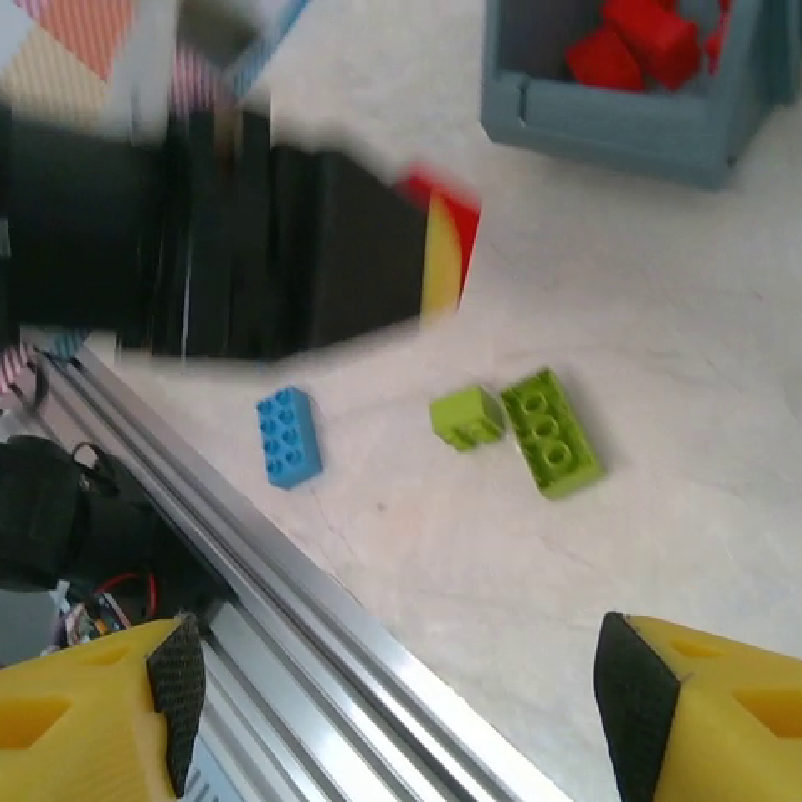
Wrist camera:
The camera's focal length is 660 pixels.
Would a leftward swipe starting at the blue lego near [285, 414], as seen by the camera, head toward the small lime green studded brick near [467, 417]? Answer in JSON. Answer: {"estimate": "no"}
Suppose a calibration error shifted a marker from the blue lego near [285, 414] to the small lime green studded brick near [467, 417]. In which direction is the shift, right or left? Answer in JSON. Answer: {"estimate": "right"}
